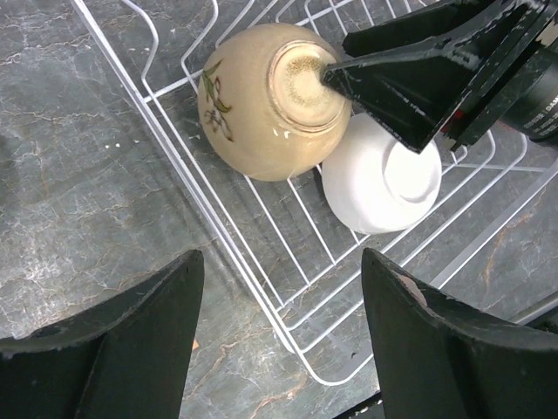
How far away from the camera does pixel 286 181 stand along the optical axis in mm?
339

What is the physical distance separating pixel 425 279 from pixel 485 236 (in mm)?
105

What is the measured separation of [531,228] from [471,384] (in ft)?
1.70

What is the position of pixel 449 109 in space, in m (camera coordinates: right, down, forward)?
(0.096, -0.056, 0.210)

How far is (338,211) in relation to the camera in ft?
1.02

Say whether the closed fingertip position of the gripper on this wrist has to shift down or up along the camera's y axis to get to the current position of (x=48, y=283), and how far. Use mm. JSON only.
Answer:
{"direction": "down", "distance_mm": 33}

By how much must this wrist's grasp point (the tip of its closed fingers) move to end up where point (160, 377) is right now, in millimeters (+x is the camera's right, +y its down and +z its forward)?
(-32, 25, -51)

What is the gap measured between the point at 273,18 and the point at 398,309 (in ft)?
1.00

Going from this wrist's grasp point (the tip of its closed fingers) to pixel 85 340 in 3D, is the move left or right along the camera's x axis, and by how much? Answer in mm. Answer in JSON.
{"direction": "left", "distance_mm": 35}

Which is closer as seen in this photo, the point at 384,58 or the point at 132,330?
the point at 132,330

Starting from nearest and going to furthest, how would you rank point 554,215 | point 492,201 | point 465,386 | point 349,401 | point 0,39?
point 465,386 → point 0,39 → point 349,401 → point 492,201 → point 554,215

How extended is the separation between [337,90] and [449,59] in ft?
0.23

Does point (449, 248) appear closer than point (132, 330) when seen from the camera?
No

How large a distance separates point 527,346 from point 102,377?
0.229 ft

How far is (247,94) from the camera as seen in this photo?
9.05 inches

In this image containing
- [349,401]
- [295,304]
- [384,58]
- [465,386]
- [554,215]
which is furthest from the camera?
[554,215]

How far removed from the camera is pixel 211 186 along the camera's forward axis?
31.2 centimetres

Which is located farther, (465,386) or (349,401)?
(349,401)

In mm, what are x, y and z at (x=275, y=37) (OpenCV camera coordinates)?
(-2, -107, 234)

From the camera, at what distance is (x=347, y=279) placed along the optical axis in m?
0.37

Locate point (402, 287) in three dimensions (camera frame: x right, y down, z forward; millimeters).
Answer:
(33, 21, 101)

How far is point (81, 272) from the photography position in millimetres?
274

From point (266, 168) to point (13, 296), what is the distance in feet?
0.63

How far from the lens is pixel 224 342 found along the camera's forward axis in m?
0.32

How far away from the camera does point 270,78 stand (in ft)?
0.75

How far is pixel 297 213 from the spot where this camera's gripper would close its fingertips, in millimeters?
196

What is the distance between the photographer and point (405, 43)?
0.814 feet
